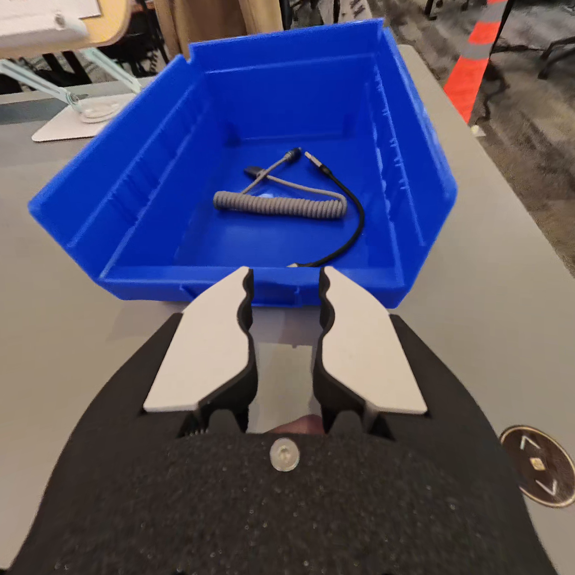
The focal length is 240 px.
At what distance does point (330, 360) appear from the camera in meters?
0.074

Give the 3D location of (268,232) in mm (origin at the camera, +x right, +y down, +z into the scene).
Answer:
(-19, -55, 241)

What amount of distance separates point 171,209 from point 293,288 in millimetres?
162

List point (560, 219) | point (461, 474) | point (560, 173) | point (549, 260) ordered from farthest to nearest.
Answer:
1. point (560, 173)
2. point (560, 219)
3. point (549, 260)
4. point (461, 474)

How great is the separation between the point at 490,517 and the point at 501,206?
0.897 feet

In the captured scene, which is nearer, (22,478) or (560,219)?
(22,478)

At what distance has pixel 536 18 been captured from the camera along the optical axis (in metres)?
2.463

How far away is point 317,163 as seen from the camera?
10.56 inches

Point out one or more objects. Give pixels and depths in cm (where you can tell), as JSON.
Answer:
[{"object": "orange cone", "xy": [470, 68], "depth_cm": 116.1}, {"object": "round dark inlay", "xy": [540, 470], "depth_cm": 12.6}, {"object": "grey coiled USB cable", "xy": [280, 207]}, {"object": "short black USB cable", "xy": [361, 218]}]

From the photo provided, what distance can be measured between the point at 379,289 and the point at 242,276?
80mm

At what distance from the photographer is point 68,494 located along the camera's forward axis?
4.7cm

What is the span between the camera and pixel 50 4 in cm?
28.7

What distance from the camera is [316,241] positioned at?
228mm

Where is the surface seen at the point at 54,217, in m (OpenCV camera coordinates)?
(-0.134, -0.041, 0.139)

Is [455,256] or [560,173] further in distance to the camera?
[560,173]

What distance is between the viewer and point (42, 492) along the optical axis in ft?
0.480

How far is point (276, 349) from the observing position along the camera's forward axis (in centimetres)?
17.9

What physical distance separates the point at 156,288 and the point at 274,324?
87 millimetres
